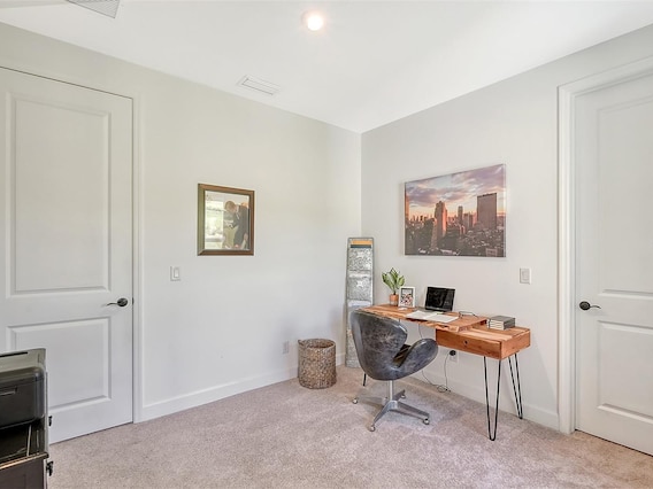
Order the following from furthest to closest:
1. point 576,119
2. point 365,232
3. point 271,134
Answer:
point 365,232 → point 271,134 → point 576,119

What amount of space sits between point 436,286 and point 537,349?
38.0 inches

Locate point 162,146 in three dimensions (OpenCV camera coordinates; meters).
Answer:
(-1.31, -0.78, 2.74)

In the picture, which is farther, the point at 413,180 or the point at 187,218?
the point at 413,180

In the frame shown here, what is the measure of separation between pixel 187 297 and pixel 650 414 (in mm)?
3335

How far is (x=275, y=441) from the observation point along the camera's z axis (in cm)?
234

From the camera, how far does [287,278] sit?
11.5 ft

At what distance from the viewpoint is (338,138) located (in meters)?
3.91

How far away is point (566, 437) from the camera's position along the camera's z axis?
2.38 metres

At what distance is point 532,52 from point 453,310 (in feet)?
6.96

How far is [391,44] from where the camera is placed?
2342 mm

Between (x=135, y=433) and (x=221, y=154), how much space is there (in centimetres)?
227

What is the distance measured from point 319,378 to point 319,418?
0.55 meters

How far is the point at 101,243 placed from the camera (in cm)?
250

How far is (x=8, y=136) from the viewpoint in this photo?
7.16 ft

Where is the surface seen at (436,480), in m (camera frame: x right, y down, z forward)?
(0.62, 1.34, 1.96)

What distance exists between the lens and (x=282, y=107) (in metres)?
3.39

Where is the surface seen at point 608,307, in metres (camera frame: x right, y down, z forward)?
(1.92, 0.43, 2.34)

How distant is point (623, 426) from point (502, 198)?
1.75 meters

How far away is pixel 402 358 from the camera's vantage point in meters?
2.68

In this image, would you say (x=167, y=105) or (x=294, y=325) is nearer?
(x=167, y=105)

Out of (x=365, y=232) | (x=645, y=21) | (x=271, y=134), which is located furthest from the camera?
(x=365, y=232)

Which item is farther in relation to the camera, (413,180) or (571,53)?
(413,180)
